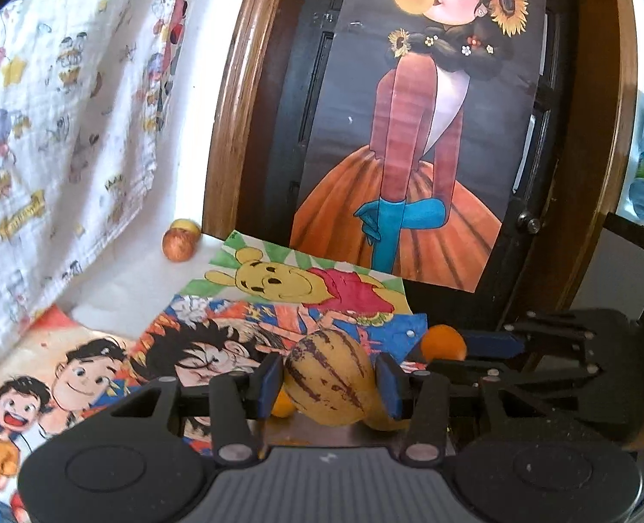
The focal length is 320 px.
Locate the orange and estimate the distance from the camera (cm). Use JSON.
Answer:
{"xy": [443, 343], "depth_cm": 21.4}

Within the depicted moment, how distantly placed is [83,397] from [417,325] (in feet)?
1.38

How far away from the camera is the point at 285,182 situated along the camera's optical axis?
0.82 metres

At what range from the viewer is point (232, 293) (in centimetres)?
47.5

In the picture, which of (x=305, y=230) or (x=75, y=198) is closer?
(x=75, y=198)

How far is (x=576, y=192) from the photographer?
641 mm

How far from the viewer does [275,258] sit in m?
0.62

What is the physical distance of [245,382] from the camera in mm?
105

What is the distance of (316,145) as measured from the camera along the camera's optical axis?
0.78m

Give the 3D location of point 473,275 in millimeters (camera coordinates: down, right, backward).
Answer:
(38, 462, -893)

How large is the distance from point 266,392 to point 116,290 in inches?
16.53

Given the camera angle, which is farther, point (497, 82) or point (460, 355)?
point (497, 82)

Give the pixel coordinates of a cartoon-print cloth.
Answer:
[69,135]

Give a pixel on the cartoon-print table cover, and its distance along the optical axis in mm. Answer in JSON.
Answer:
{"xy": [223, 328], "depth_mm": 395}

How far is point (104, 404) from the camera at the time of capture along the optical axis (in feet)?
0.75

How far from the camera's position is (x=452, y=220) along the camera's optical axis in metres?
0.83

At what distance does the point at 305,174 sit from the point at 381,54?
384 mm

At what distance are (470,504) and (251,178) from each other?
72.2 cm

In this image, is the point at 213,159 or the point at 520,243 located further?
the point at 520,243

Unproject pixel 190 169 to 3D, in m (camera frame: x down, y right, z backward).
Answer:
(-0.193, -0.271, -0.599)
